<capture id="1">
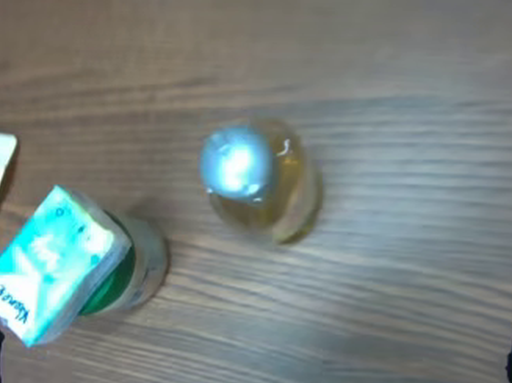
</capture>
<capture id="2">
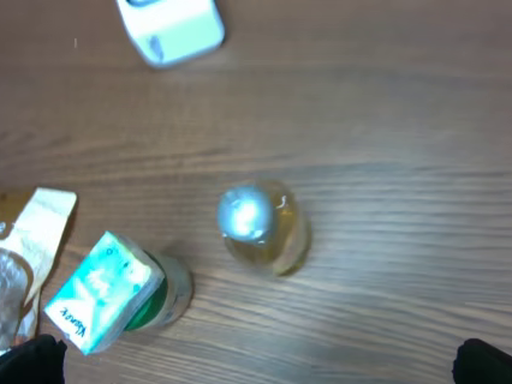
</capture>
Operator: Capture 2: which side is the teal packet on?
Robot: left
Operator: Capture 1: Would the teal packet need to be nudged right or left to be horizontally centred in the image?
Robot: right
